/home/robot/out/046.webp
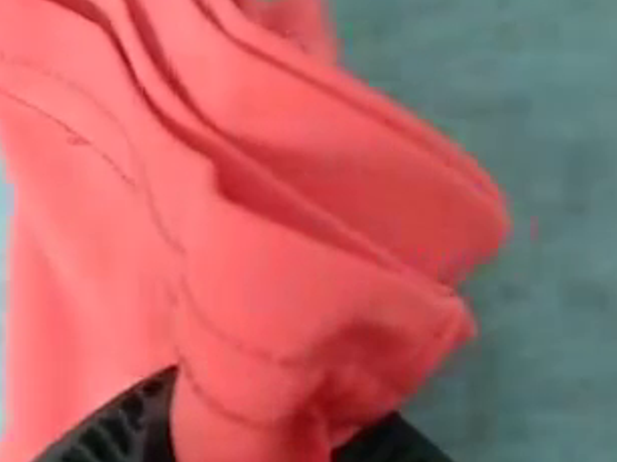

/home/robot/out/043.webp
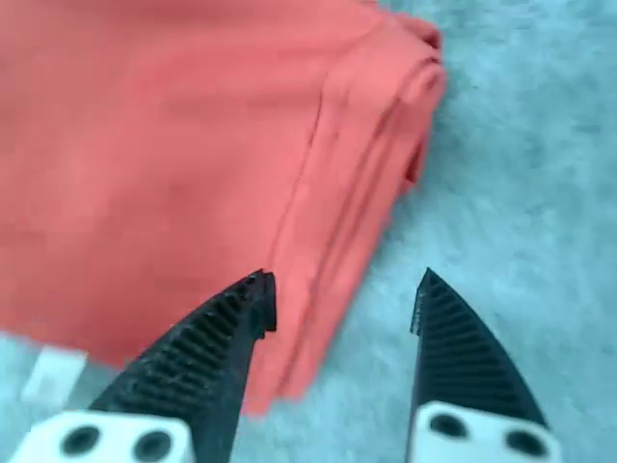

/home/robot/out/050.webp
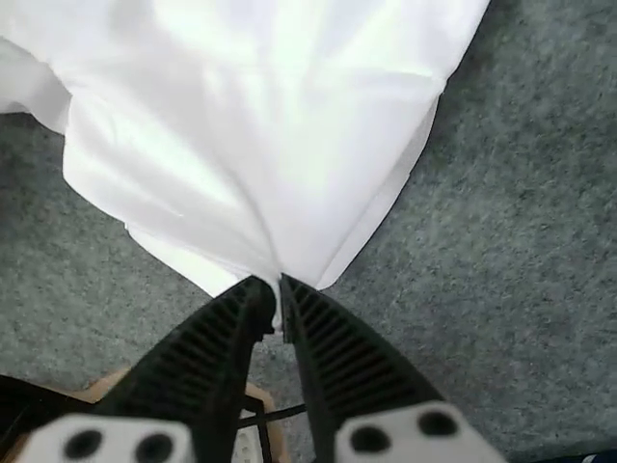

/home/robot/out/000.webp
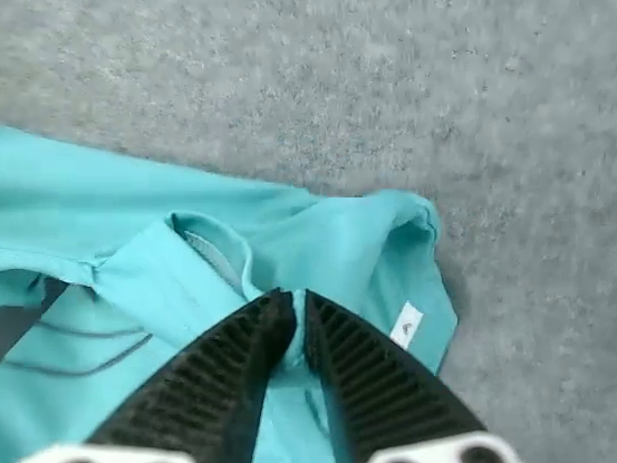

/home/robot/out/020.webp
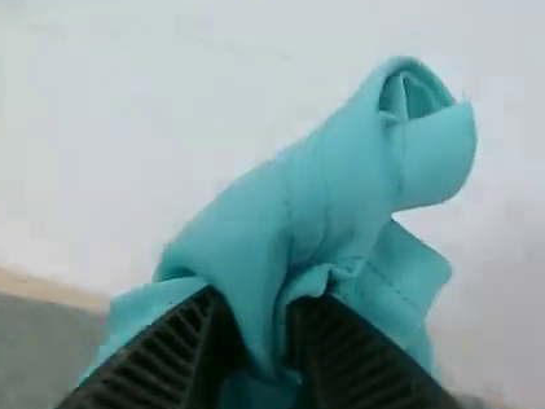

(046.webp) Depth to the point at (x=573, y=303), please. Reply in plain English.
It's 19.2 cm away.
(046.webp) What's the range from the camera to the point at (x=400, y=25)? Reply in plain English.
About 19.9 cm from the camera.
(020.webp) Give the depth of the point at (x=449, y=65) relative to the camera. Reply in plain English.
Maybe 42.8 cm.
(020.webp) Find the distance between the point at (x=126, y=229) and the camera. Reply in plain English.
Somewhere near 44.3 cm.
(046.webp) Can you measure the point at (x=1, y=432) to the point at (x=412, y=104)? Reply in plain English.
Close to 13.3 cm.
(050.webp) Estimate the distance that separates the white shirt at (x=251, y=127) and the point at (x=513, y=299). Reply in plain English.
Estimated: 16.3 cm.
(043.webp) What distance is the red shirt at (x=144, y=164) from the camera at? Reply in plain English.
Approximately 16.4 cm.
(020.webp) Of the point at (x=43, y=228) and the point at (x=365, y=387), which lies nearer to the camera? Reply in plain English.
It's the point at (x=365, y=387).
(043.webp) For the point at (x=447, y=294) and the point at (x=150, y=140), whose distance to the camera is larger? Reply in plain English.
I think the point at (x=150, y=140).
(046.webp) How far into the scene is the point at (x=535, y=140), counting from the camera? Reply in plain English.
It's about 19.4 cm away.
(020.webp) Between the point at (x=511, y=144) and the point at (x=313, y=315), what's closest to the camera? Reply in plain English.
The point at (x=313, y=315) is the nearer one.
